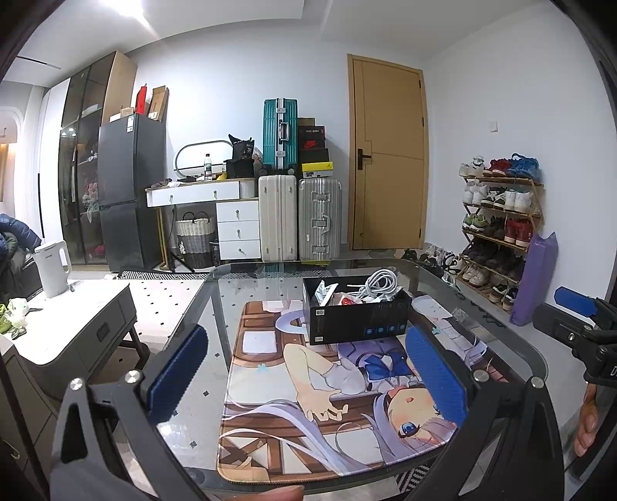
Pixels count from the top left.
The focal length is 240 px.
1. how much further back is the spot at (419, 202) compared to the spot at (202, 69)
0.70 m
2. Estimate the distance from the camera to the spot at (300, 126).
1.78 m
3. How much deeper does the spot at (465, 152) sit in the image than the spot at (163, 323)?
0.55 m
